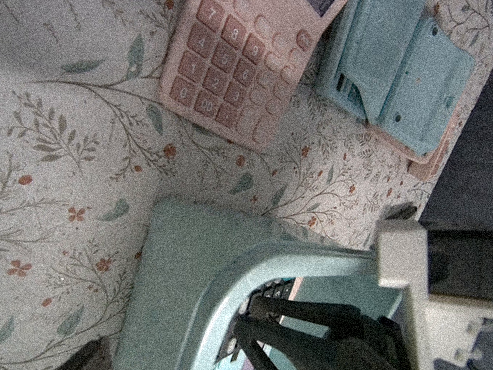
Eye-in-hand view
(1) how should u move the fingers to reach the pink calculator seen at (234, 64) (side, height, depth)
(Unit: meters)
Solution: 0.01 m to the right, 0.10 m up, 0.16 m forward.
